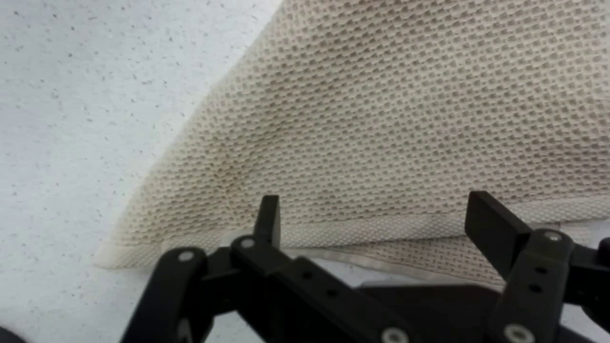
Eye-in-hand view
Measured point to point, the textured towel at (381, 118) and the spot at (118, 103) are 18 cm apart.
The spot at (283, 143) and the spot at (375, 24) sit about 8 cm from each other.
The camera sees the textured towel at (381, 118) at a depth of 20 cm.
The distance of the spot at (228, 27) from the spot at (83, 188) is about 16 cm.
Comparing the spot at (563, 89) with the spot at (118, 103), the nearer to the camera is the spot at (563, 89).
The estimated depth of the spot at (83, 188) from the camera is 26 cm.
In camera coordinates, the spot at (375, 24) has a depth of 19 cm.
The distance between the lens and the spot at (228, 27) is 21 cm.
